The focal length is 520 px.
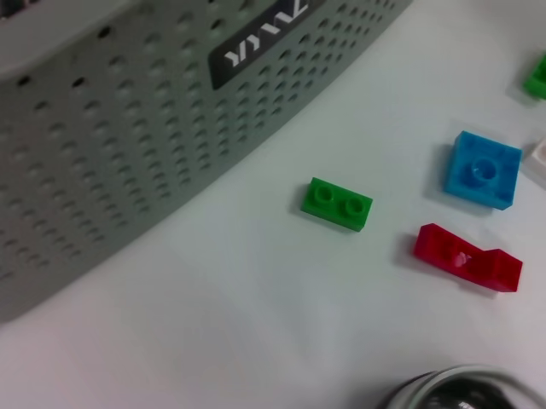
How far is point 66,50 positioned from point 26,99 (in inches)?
0.57

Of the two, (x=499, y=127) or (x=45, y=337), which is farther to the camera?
(x=499, y=127)

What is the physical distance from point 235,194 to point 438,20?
160 mm

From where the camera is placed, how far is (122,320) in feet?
0.767

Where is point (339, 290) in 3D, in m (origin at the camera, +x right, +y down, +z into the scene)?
(0.034, 0.040, 0.246)

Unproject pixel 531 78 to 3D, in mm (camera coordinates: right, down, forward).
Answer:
(141, -69, 281)

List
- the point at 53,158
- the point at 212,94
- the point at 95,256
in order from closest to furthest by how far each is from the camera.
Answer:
the point at 53,158 < the point at 212,94 < the point at 95,256

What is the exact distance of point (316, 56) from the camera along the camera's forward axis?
22.0cm

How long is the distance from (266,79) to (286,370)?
127mm

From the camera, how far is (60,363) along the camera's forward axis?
0.742 ft

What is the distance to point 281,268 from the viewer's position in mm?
247

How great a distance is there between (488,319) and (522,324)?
0.017 meters

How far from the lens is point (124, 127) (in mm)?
150

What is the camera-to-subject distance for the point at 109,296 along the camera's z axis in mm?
237

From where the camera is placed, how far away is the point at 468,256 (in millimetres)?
250

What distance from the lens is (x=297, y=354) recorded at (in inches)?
9.25

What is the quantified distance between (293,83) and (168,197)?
7.1cm

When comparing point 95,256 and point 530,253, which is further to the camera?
point 530,253

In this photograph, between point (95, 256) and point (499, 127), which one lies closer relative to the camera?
point (95, 256)

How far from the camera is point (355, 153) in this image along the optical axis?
0.270 m

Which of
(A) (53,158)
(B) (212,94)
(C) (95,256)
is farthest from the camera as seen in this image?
(C) (95,256)

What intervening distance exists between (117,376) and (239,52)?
0.148m

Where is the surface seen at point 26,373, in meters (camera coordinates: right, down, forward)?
(-0.103, 0.071, 0.224)
